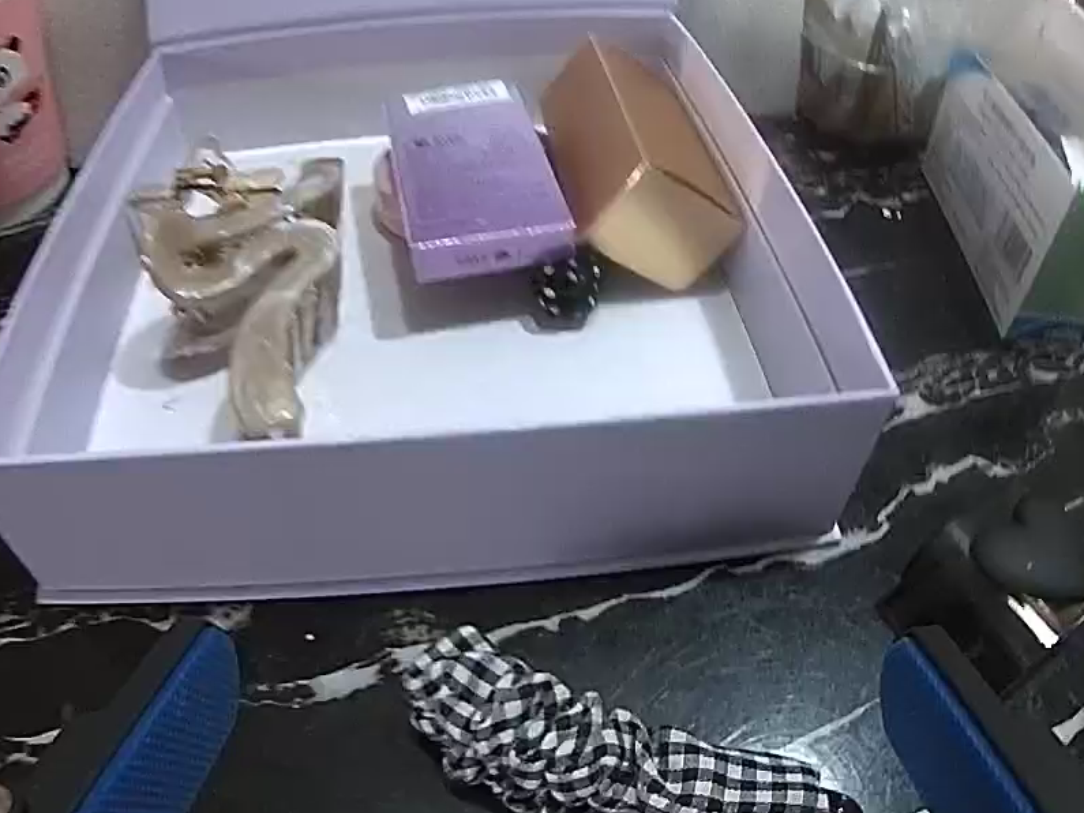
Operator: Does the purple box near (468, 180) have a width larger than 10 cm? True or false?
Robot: False
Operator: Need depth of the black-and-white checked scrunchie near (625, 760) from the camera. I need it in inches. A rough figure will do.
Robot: I'd estimate 6 in.
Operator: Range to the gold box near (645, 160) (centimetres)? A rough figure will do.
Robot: Approximately 25 cm.
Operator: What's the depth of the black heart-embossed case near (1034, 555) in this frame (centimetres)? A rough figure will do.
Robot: About 18 cm.
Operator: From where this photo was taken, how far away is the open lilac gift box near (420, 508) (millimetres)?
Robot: 185 mm from the camera.
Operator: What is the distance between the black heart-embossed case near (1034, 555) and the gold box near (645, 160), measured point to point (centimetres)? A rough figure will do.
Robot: About 16 cm.
